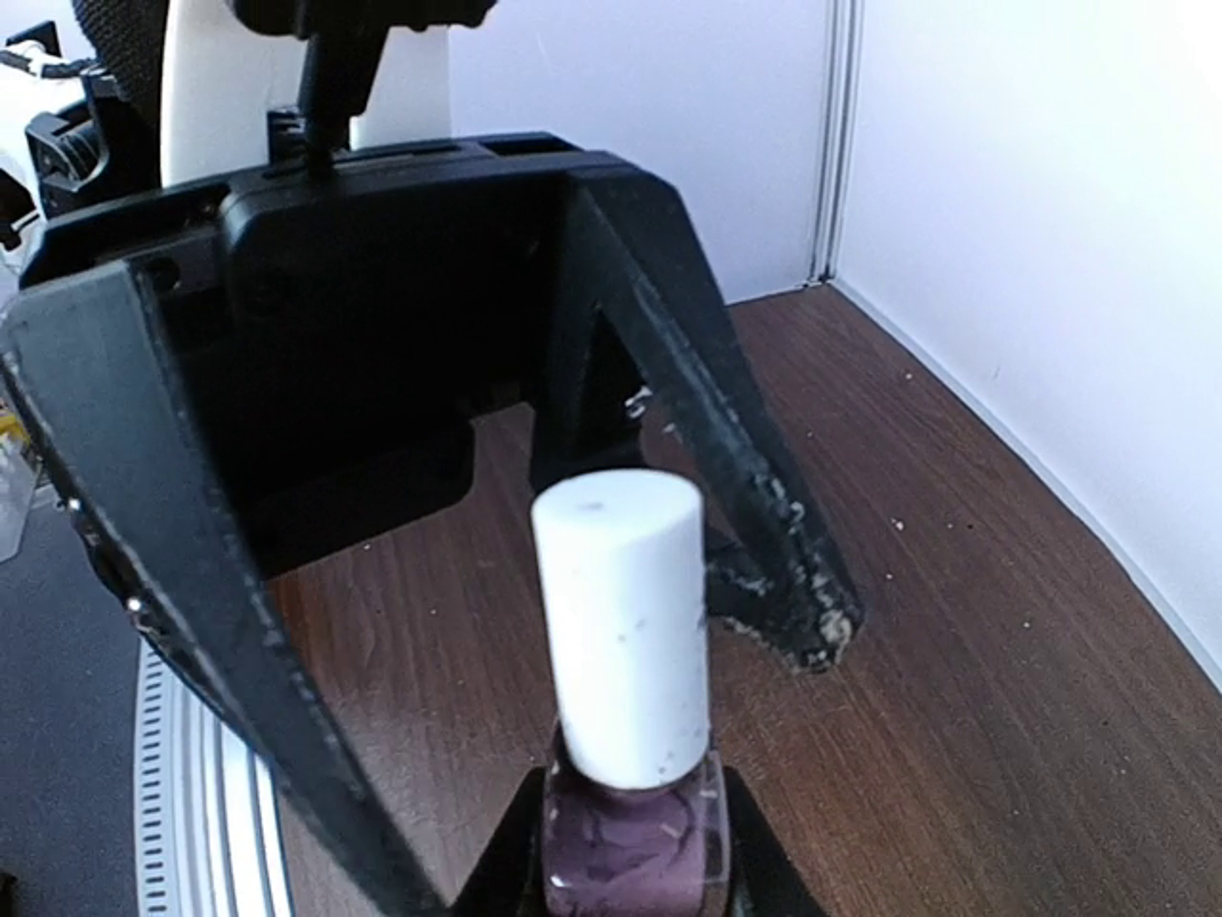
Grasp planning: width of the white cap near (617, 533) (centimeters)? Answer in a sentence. Edge to edge, the white cap near (617, 533) spans 1.5 cm.
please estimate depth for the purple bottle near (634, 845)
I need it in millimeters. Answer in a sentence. Relative to the camera, the purple bottle near (634, 845) sits at a depth of 60 mm.
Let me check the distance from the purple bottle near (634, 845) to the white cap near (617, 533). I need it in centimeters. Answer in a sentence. Measured in 3D, the distance from the purple bottle near (634, 845) to the white cap near (617, 533) is 3.5 cm.
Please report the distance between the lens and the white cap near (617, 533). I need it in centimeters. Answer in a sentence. Looking through the camera, the white cap near (617, 533) is about 5.3 cm away.
